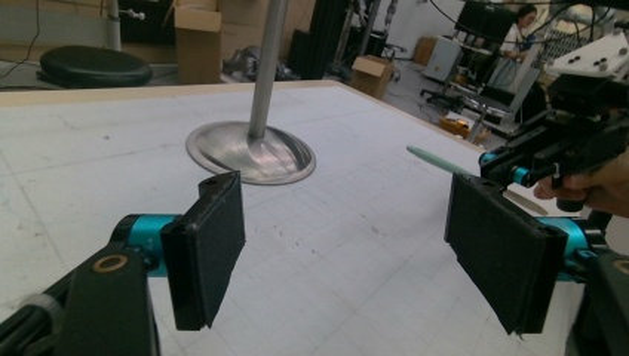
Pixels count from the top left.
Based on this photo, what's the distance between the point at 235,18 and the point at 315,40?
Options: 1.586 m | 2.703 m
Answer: 1.586 m
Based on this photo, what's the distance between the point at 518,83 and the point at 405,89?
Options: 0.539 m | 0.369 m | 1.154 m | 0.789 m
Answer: 1.154 m
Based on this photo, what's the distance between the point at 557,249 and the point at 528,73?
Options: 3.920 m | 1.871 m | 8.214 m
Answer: 3.920 m
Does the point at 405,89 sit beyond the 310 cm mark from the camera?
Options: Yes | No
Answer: Yes
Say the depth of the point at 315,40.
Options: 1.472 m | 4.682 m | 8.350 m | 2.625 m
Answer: 1.472 m
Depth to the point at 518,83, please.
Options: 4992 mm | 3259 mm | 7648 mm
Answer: 3259 mm
